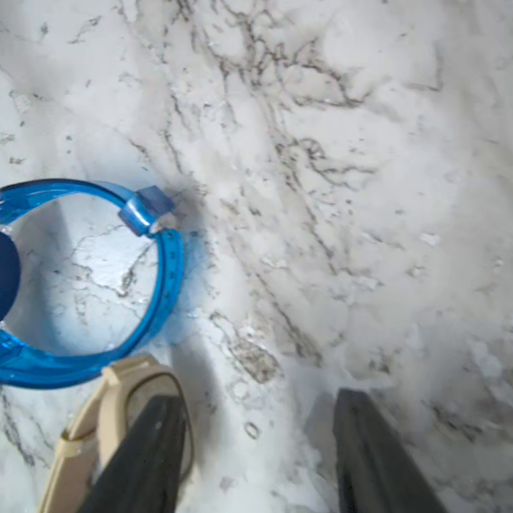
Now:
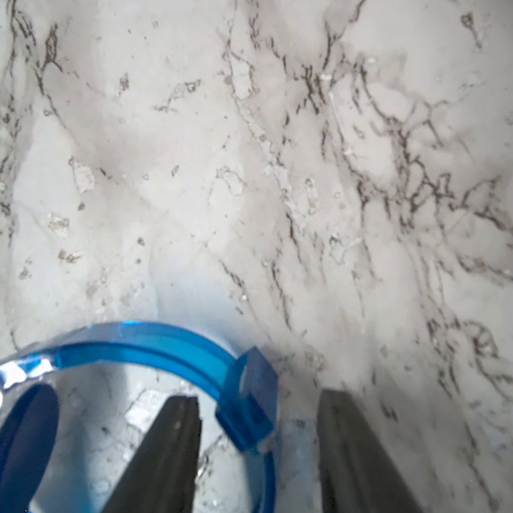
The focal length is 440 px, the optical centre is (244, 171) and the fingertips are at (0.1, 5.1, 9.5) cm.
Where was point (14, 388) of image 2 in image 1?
out of view
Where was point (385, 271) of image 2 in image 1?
[243, 118]
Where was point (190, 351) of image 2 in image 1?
[104, 185]
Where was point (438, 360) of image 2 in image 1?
[284, 169]
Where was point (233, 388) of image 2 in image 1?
[132, 196]
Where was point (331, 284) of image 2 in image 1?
[207, 136]
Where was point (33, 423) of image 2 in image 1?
out of view
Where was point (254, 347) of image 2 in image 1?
[154, 186]
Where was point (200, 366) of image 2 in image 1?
[110, 190]
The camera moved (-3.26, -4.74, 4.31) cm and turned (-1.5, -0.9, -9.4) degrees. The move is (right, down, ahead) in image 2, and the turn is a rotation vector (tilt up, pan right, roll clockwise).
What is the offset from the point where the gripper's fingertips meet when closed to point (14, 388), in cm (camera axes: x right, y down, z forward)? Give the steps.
Same point in image 1: out of view, so can't triangulate
Estimated depth ≈ 10.0 cm
Right of the camera ≈ -5.2 cm
Down from the camera ≈ 4.6 cm
Offset = (right, down, depth) - fingertips = (-5.2, 4.6, 10.0) - (0.1, 5.1, 9.5) = (-5.3, -0.5, 0.5) cm
Would closing now pinch that exact spot? no
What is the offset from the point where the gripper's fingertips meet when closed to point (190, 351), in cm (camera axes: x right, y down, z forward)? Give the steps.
Same point in image 1: (104, 185)
Lens distortion: small
Corrected for the turn = (104, 185) rotated by (1.5, 0.9, 9.4) degrees = (112, 151)
Parallax in y = 151 - 351 = -200 px
Pixels from centre = 151 - 171 = -20 px
Depth = (focal length × move down - pixels from centre × move ahead) / parallax = (440 × (-4.74) - (-20) × 4.31) / (-200) = (-2085.6 - (-86.2)) / (-200) = -1999.4 / (-200) = 10.0 cm
Right of the camera ≈ -1.2 cm
Down from the camera ≈ 3.8 cm
Offset = (right, down, depth) - fingertips = (-1.2, 3.8, 10.0) - (0.1, 5.1, 9.5) = (-1.3, -1.3, 0.5) cm
Would closing now pinch that exact spot? maybe
